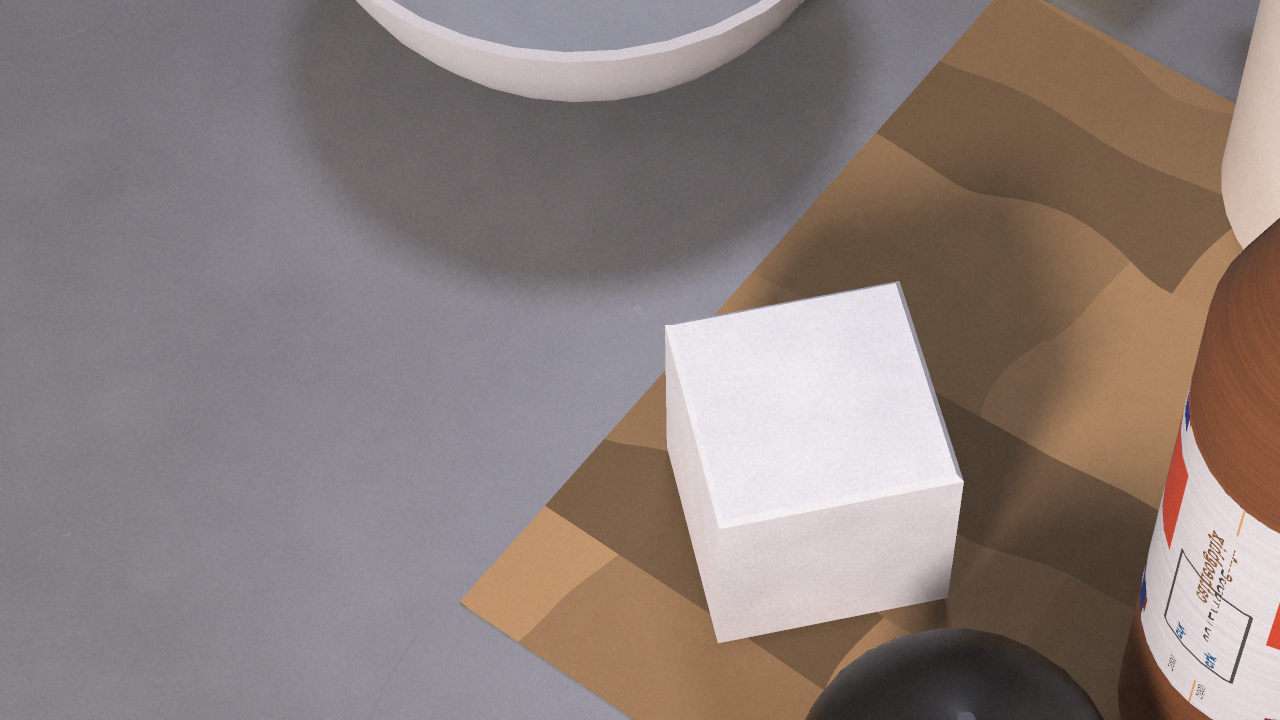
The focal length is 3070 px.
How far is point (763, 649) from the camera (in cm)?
66.8
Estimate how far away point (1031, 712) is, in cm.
58.8
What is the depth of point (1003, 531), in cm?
68.4
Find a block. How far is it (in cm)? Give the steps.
Location: (811, 461)
Endpoints: (783, 303), (845, 617)
Size in the image = sqrt((845 - 783)**2 + (617 - 303)**2) = 320 px
Physical size ~ 7.1 cm
Distance = focal length * physical size / size in the image = 3070 * 7.1 / 320 = 68.1 cm
